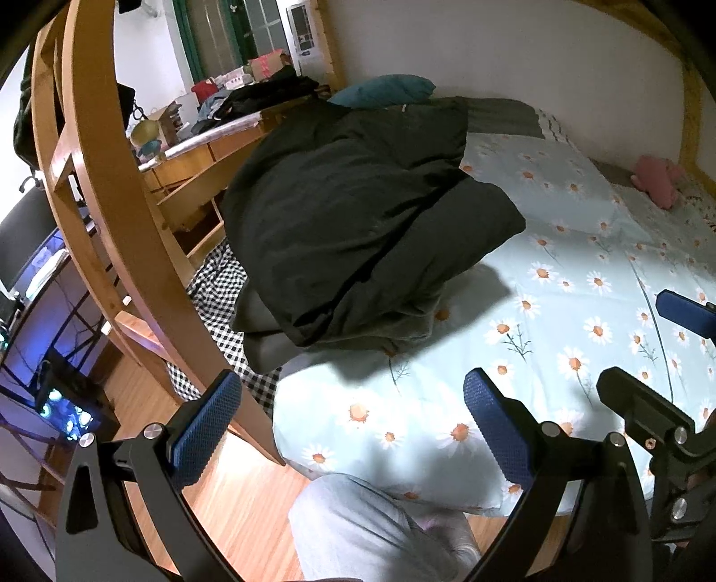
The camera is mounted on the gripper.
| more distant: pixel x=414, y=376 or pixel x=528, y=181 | Pixel x=528, y=181. |
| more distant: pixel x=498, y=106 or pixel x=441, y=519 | Pixel x=498, y=106. |
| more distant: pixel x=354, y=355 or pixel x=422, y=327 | Pixel x=354, y=355. |
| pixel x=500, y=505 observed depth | 182 millimetres. |
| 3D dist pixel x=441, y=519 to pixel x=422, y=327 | 235 millimetres. |
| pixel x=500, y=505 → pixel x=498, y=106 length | 1048 millimetres. |
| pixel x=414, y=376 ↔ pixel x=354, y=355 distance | 69 millimetres. |
